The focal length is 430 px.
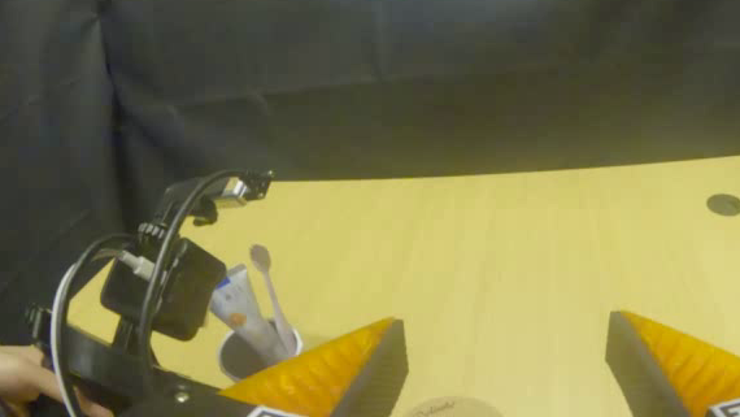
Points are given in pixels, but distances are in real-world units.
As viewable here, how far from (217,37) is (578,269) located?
2.812 feet

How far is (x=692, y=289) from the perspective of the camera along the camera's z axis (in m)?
0.33

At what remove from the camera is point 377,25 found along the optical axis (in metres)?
0.65

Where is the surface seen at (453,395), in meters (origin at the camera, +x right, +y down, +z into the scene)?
(0.060, 0.191, 0.335)

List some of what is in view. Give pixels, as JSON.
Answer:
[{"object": "cup", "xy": [249, 351]}]

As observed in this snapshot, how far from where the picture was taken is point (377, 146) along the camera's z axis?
2.615 feet

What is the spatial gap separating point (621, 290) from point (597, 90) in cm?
36.6

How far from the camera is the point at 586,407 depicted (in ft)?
0.92

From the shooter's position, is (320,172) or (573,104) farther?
(320,172)

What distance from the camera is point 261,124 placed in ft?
2.93

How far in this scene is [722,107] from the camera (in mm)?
460

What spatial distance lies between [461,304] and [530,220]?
18.2 centimetres

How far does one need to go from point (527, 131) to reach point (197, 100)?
76.3cm

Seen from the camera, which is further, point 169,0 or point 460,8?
point 169,0

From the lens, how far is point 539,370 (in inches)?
13.02

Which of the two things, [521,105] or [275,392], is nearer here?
[275,392]

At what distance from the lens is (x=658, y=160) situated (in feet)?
1.87

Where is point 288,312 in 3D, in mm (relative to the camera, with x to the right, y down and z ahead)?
(-104, 142, 488)
